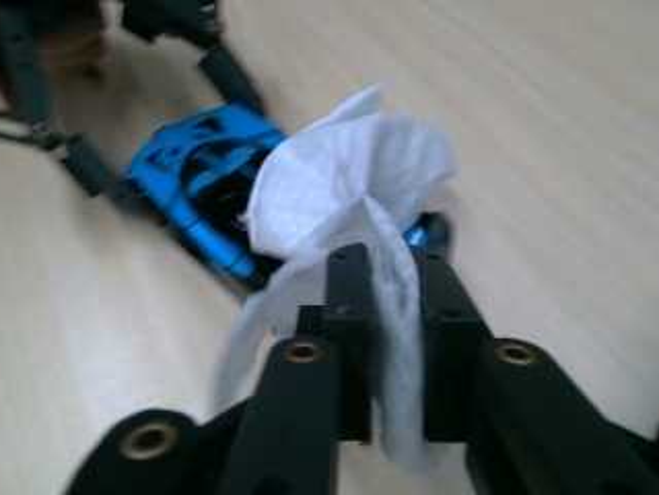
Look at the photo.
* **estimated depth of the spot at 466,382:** 7 cm
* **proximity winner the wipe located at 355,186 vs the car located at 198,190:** the wipe
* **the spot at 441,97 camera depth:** 24 cm
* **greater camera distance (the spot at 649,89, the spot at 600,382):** the spot at 649,89
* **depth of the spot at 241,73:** 22 cm
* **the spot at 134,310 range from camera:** 18 cm
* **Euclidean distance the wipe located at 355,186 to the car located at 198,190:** 7 cm
